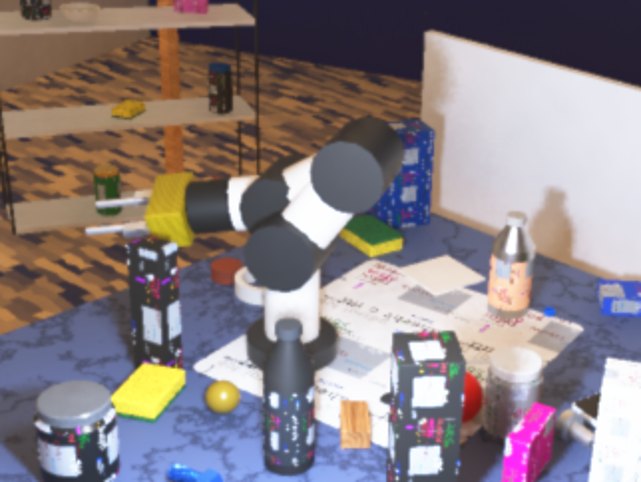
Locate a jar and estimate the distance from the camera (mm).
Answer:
(510, 389), 1343 mm

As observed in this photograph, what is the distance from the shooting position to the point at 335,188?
4.588 ft

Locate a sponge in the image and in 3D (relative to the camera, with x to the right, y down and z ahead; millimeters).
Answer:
[148,393], at (-213, 191, 1441)

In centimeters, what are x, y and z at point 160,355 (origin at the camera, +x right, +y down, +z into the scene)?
(-20.6, 15.0, 150.2)

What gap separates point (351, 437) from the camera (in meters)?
1.364

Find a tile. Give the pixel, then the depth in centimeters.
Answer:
[440,275], 180.0 centimeters

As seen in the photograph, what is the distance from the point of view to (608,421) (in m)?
1.135

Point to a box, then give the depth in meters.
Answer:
[425,425], 1.192 meters

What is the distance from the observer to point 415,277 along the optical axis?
5.880 feet

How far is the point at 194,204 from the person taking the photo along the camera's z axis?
1535mm

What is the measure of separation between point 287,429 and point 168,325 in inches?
10.86

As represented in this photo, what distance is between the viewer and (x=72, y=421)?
49.42 inches

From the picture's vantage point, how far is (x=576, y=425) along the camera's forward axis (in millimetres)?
1364

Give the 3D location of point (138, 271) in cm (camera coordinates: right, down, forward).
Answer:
(-22.8, 4.0, 146.8)

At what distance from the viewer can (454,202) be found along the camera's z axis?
215.4 cm

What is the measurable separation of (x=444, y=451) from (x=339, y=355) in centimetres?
38.9
